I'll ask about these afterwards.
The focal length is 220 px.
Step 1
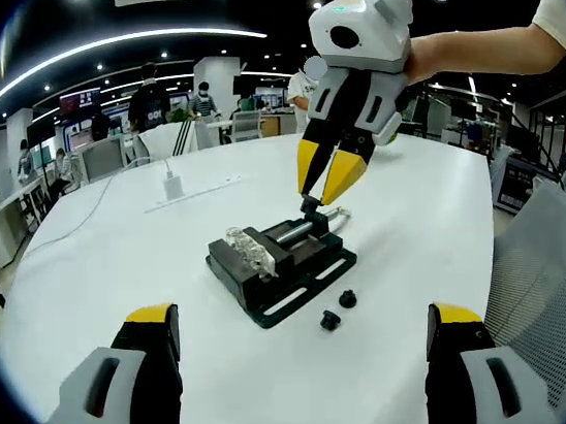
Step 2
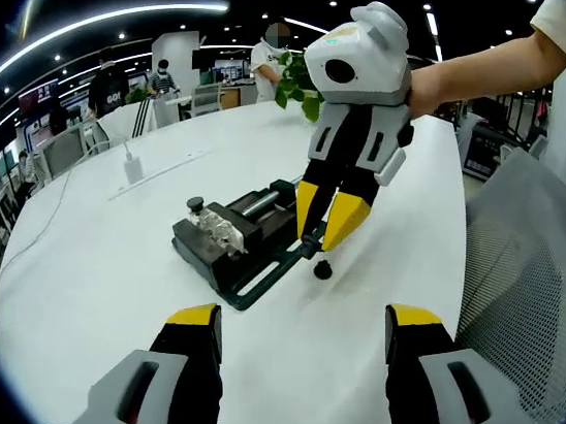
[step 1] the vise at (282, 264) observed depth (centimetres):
21
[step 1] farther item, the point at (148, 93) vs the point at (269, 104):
point at (269, 104)
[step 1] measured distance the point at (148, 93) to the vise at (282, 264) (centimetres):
262
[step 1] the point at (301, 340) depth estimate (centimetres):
17
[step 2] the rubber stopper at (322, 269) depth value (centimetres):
21
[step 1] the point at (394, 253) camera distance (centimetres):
27
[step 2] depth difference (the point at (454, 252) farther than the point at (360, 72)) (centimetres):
10
